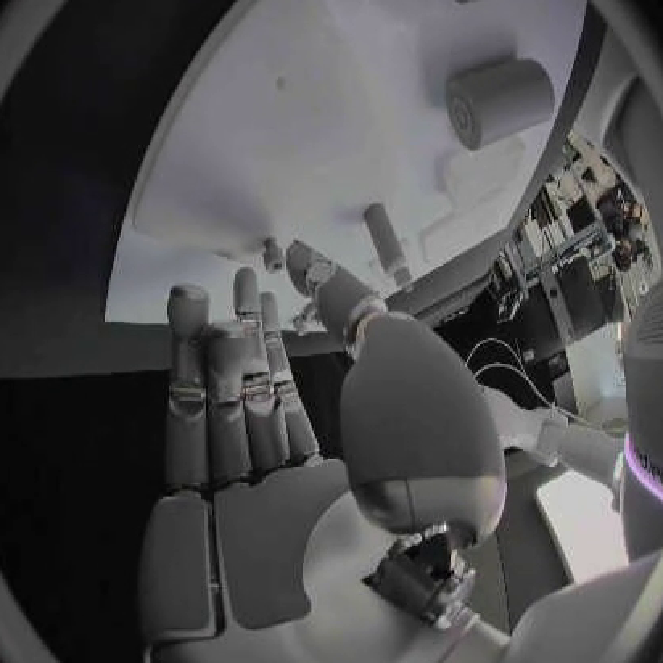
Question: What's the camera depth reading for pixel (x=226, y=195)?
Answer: 9.1 cm

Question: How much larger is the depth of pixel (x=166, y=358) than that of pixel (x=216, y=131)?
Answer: 18.6 cm

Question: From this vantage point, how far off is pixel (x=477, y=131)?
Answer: 7.8 cm

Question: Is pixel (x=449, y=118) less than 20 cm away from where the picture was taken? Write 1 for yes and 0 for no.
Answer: 1

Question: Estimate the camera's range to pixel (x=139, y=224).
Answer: 7.6 cm

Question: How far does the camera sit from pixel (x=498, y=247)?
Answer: 38.8 cm

